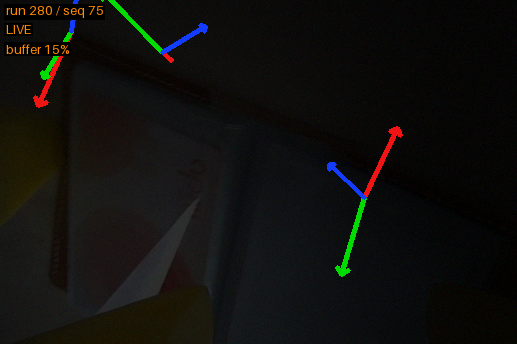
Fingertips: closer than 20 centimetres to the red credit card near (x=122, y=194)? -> Yes
